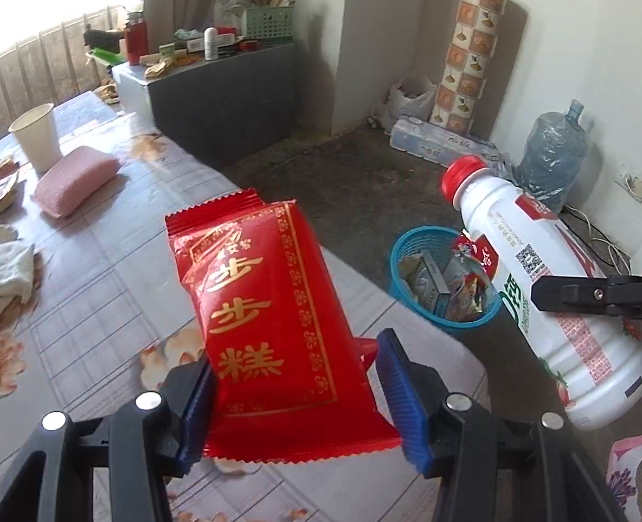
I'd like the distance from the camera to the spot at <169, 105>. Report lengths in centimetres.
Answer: 80.2 cm
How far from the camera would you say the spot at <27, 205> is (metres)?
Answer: 0.299 m
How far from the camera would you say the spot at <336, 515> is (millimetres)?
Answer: 157 mm
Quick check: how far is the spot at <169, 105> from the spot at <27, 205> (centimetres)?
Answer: 62.6 cm
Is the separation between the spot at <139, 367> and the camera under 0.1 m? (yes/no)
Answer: No
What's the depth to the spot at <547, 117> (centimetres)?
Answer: 99.9 cm
